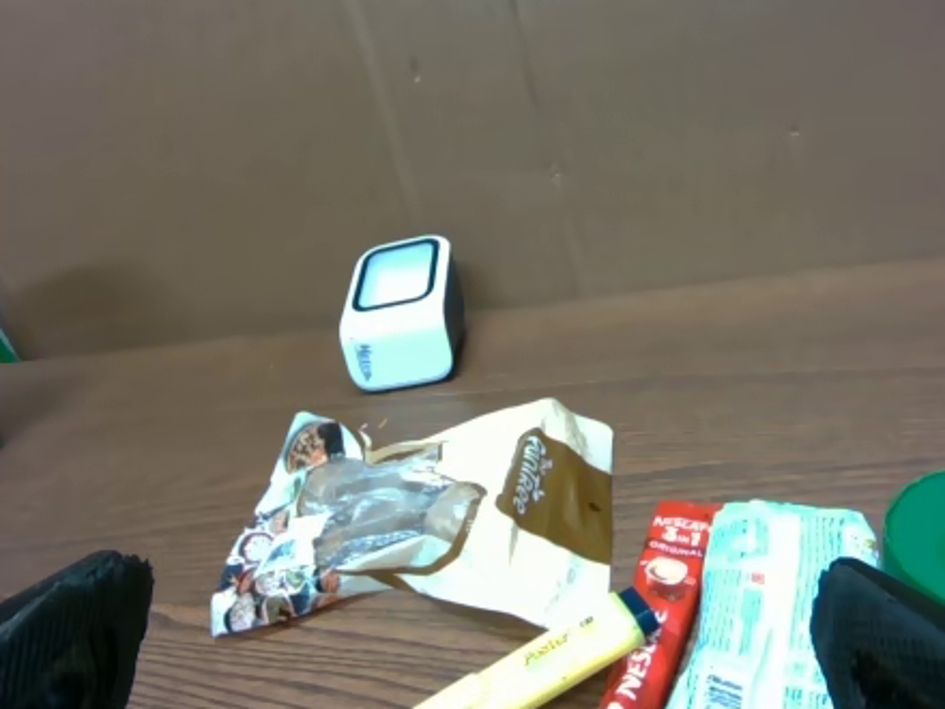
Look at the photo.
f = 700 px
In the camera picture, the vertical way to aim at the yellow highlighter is down.
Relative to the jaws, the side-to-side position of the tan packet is 1.2 centimetres to the left.
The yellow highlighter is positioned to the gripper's right.
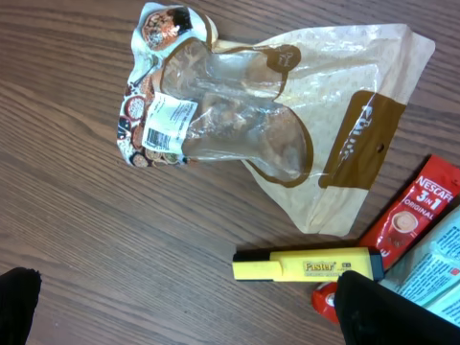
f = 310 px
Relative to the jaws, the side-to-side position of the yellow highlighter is 10.3 centimetres to the right.
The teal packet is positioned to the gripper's right.
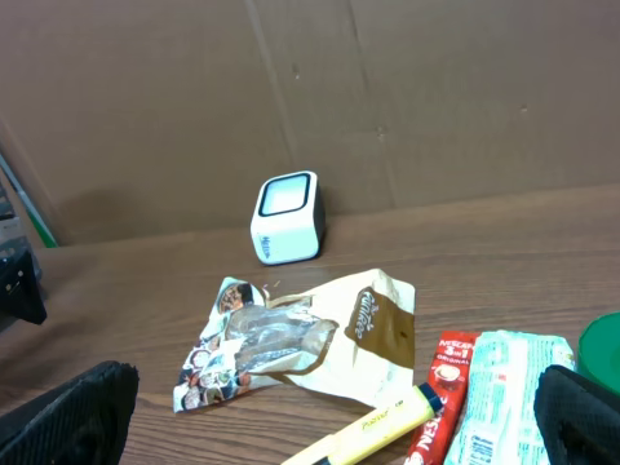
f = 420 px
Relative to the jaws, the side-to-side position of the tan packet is 1.4 centimetres to the left.
